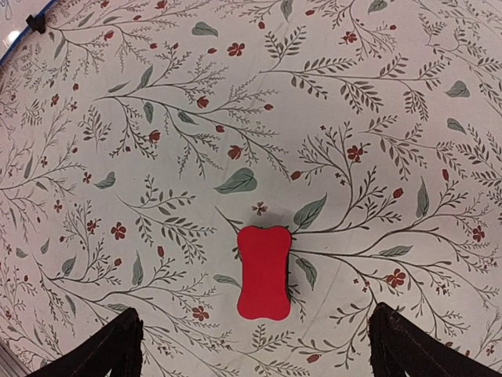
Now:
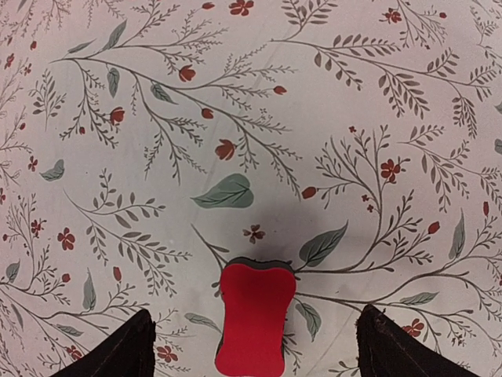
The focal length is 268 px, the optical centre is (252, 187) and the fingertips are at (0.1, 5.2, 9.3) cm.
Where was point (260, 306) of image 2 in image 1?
[266, 257]
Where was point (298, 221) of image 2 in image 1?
[290, 196]
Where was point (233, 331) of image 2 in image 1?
[248, 282]
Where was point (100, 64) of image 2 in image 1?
[136, 99]
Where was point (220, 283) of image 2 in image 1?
[238, 248]
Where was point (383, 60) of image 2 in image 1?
[343, 74]
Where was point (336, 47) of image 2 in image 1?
[306, 70]
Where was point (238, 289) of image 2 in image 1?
[250, 245]
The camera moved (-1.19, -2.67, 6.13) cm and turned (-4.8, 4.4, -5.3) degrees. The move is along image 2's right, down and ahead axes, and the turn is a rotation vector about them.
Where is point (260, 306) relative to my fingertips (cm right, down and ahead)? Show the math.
Match in image 1: (266, 257)
Lens distortion: too large to triangulate
Depth ≈ 12.4 cm
Right of the camera ≈ 0.4 cm
Down from the camera ≈ 5.9 cm
Offset = (right, down, depth) - fingertips = (0.4, 5.9, 12.4) - (0.1, 5.2, 9.3) = (0.3, 0.7, 3.1) cm
Between the fingers? no
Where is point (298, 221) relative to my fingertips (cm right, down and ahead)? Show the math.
Match in image 1: (290, 196)
Lens distortion: small
With the camera's turn undone = (290, 196) rotated by (4.8, -4.4, 5.3) degrees = (269, 176)
Disparity in y = 176 - 221 = -45 px
Pixels from centre = 176 - 187 = -11 px
Depth = (focal length * move down - pixels from centre * move ahead) / disparity = (268 * (-2.67) - (-11) * 6.13) / (-45) = (-715.56 - (-67.43)) / (-45) = -648.13 / (-45) = 14.4 cm
Right of the camera = (x - centre x) * depth / focal length = (298 - 252) * 14.4 / 268 = 2.5 cm
Down from the camera = (y - centre y) * depth / focal length = (221 - 187) * 14.4 / 268 = 1.8 cm
Offset = (right, down, depth) - fingertips = (2.5, 1.8, 14.4) - (0.1, 5.2, 9.3) = (2.4, -3.4, 5.1) cm
Between the fingers? no
